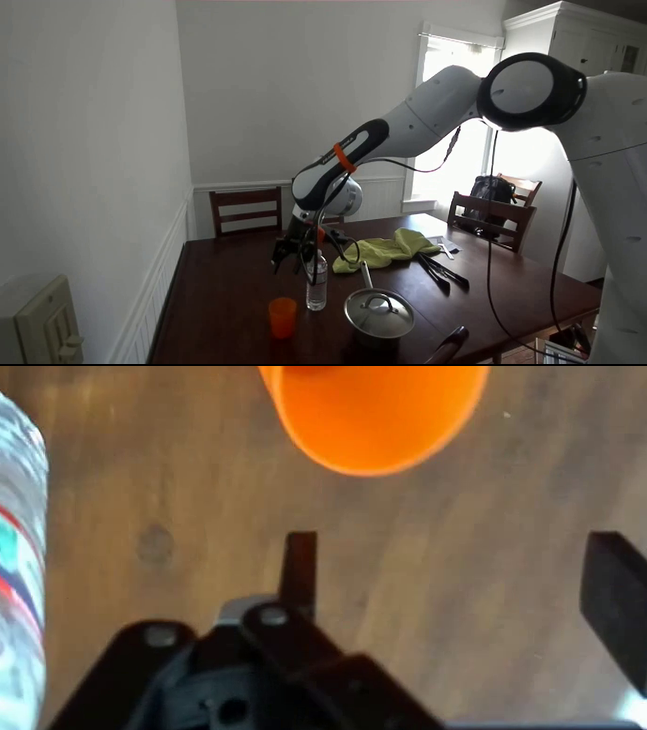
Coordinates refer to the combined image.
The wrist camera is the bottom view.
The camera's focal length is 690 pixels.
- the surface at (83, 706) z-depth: 99 mm.
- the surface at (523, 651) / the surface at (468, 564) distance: 102 mm.
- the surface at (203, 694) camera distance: 115 mm.
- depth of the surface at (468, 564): 427 mm.
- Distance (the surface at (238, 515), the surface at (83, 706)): 255 mm.
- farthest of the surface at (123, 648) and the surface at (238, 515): The surface at (238, 515).
